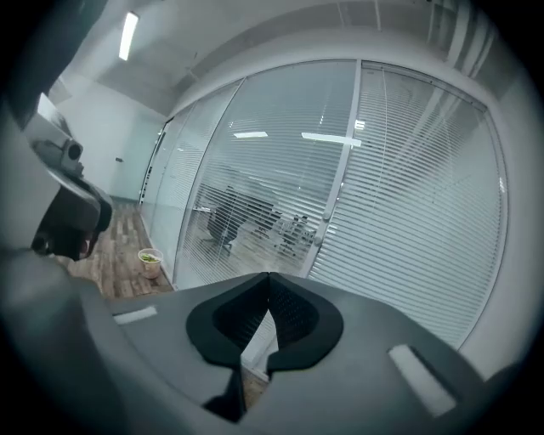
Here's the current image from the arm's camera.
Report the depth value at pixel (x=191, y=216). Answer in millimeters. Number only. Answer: 896
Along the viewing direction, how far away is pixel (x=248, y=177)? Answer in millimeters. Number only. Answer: 668
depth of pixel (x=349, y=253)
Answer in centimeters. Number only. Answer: 40.3
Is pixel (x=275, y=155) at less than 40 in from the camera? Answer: yes
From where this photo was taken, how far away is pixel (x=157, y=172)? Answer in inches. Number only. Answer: 58.7
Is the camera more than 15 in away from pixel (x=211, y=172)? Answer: yes
